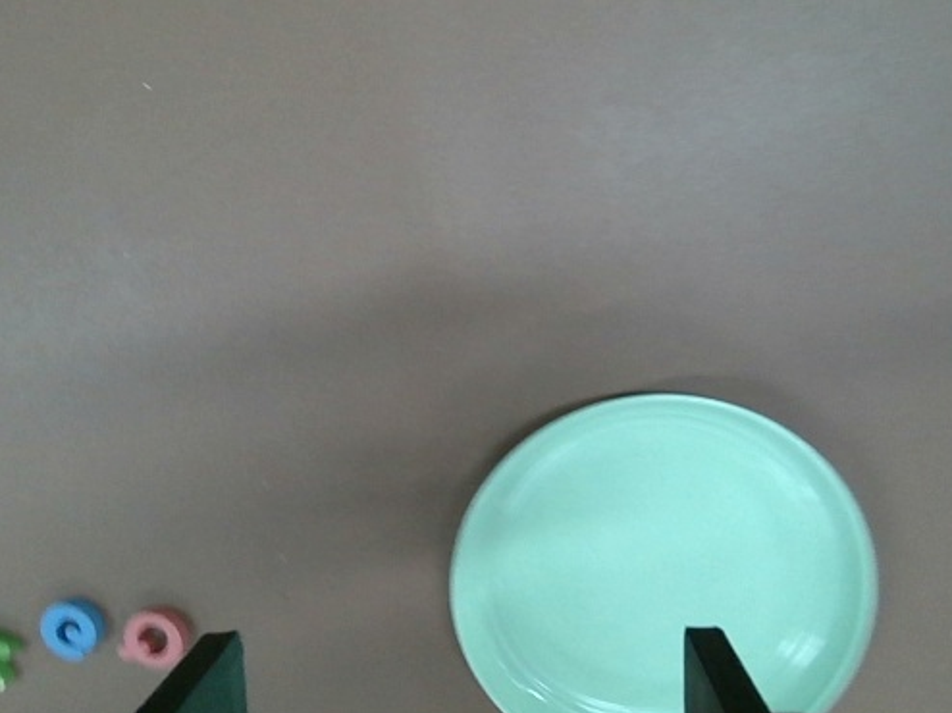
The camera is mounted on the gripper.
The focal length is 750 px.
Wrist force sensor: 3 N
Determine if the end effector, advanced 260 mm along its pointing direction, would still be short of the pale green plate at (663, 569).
Nope.

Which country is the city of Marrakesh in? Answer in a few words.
Morocco

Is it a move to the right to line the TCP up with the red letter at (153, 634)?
Nope.

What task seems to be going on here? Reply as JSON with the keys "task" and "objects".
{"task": "probably picking up small letter-shaped pieces and placing them on a plate", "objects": ["letter-shaped pieces", "plate"]}

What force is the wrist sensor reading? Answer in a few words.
3 newtons

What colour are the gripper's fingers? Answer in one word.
Black

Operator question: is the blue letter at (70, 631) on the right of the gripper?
Nope.

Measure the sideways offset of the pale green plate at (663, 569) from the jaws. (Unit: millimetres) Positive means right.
+88

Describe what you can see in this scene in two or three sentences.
A pale green round plate sits on a plain brownish-grey surface, with nothing on it. To the left are a few small colourful pieces that look like toy letters, in green, blue and pink-red. Two dark gripper fingers reach in from the bottom edge.

